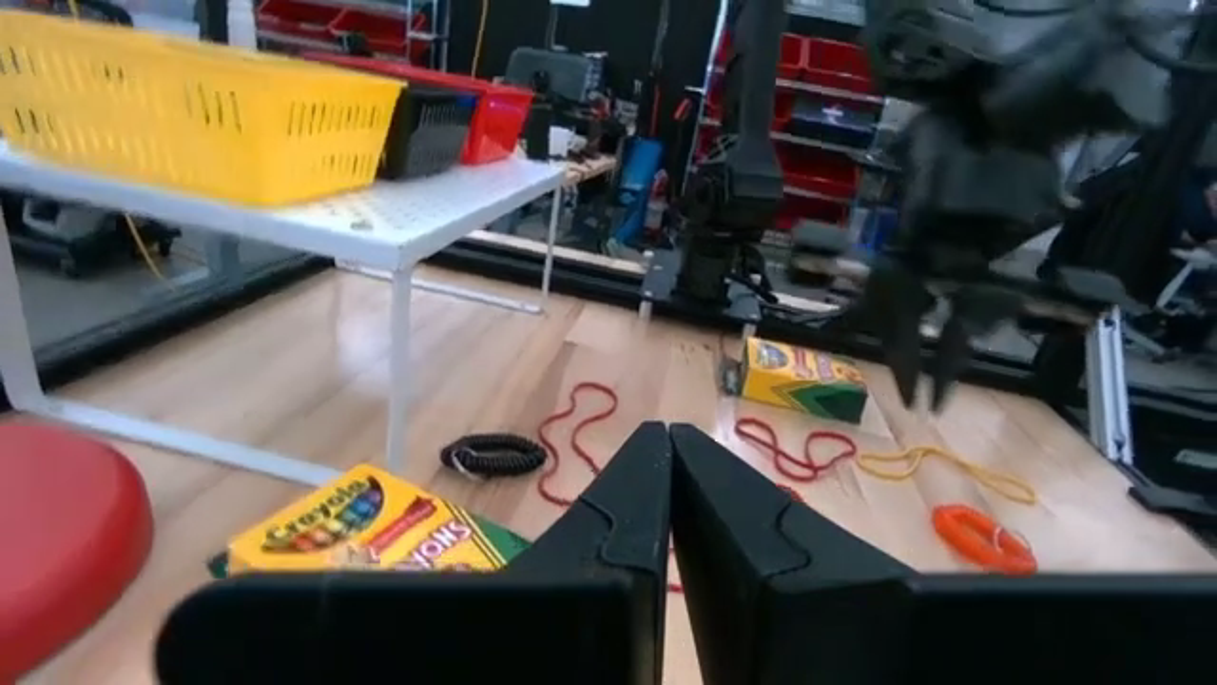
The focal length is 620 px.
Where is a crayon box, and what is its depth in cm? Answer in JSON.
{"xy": [369, 524], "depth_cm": 25.8}
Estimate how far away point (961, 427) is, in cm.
52.1
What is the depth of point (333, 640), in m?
0.035
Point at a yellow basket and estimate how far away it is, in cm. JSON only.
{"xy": [210, 120], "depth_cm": 25.0}
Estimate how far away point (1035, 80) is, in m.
0.327
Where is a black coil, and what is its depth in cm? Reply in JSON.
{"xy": [487, 455], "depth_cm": 35.0}
